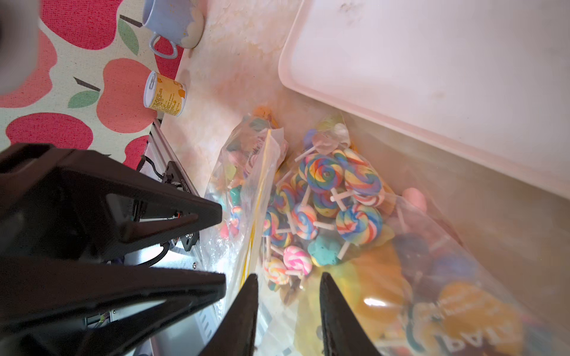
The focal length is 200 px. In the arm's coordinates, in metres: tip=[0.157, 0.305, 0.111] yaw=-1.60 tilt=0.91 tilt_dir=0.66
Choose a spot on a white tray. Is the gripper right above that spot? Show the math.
White tray: at (456, 72)
Where the gripper would land: (338, 264)
Offset right in the picture ~ 0.076 m
Offset up in the picture ~ 0.124 m
Picture right, in the arm's axes = (cos(yaw), sin(yaw)) = (cos(-1.60), sin(-1.60)) = (-0.029, -1.000)
Picture up, in the arm's axes = (-sin(yaw), cos(yaw)) = (1.000, -0.029)
Move = offset right * picture right + offset up * picture up = 0.076 * (-0.029, -1.000) + 0.124 * (1.000, -0.029) = (0.122, -0.080) m
New position = tip + move = (0.157, 0.305) + (0.122, -0.080) = (0.279, 0.225) m
Length of the move = sqrt(0.122**2 + (-0.080)**2) = 0.146 m
Lined up (within 0.02 m)? 0.146 >= 0.02, so no
